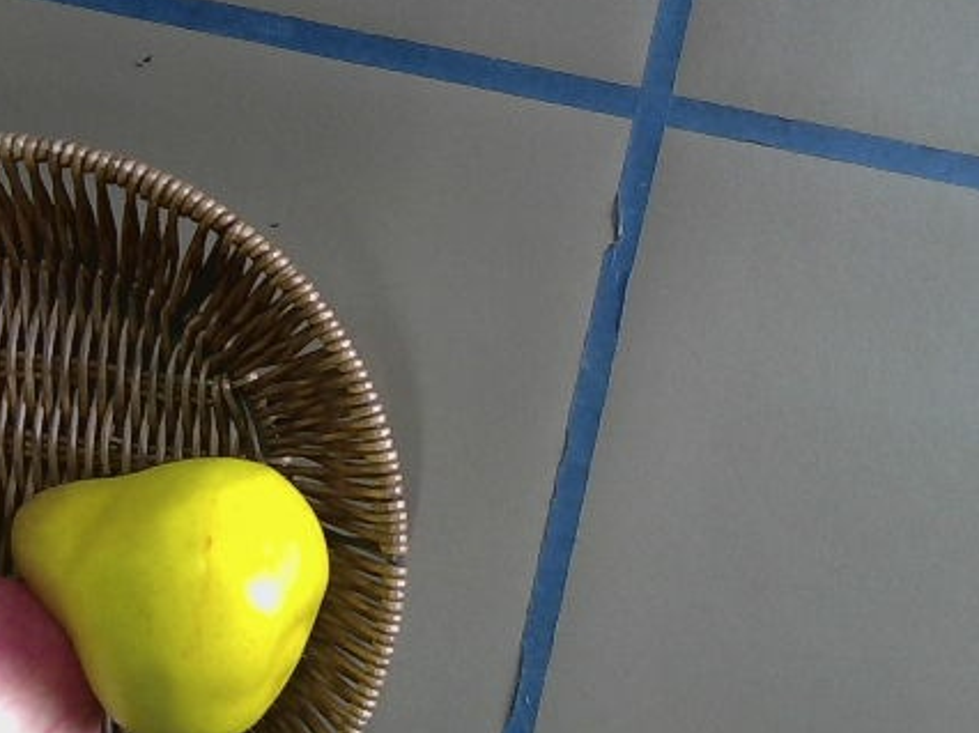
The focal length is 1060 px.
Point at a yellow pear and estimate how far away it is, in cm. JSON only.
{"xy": [184, 568], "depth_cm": 26.0}
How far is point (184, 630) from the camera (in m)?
0.258
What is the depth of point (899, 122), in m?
0.332
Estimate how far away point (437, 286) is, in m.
0.336
